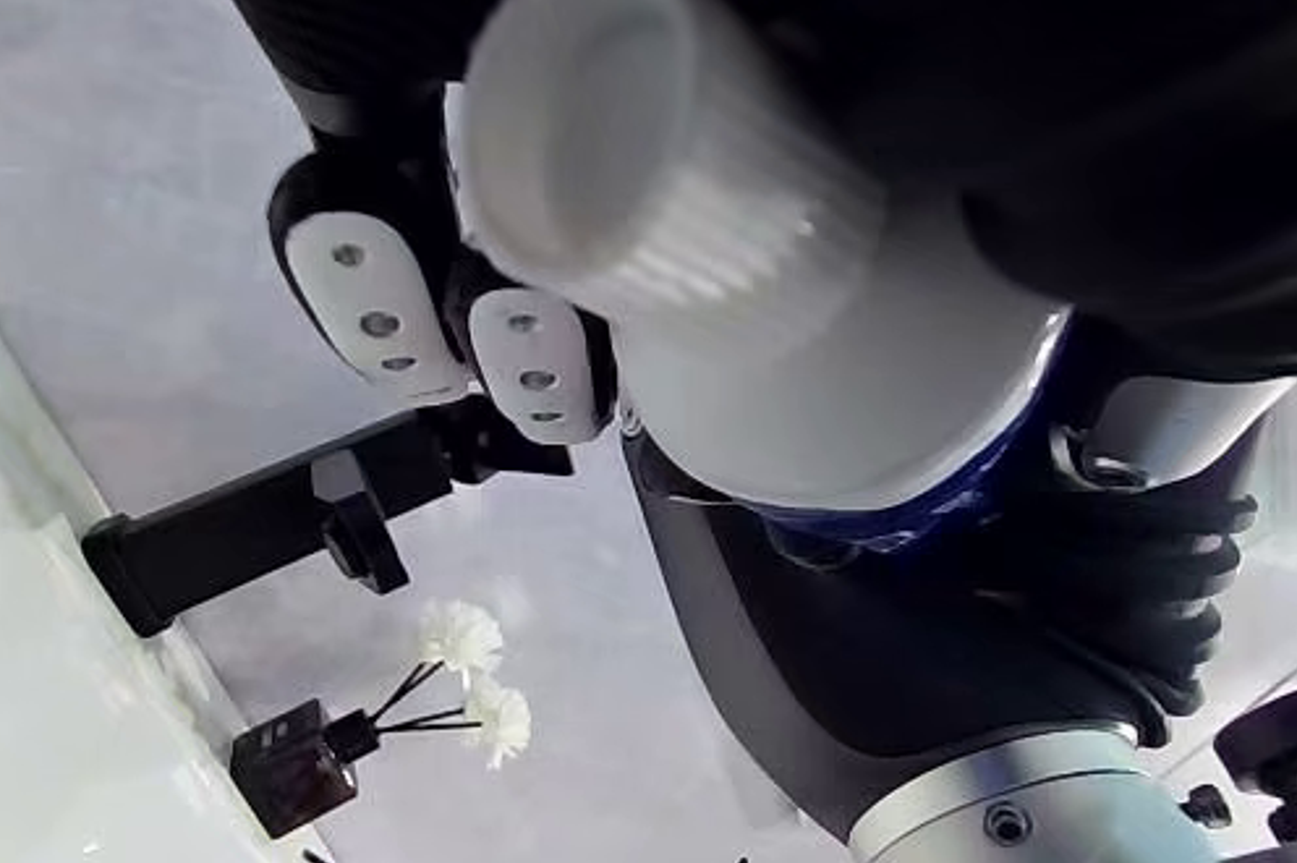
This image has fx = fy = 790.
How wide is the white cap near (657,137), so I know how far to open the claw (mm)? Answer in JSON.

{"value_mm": 36}

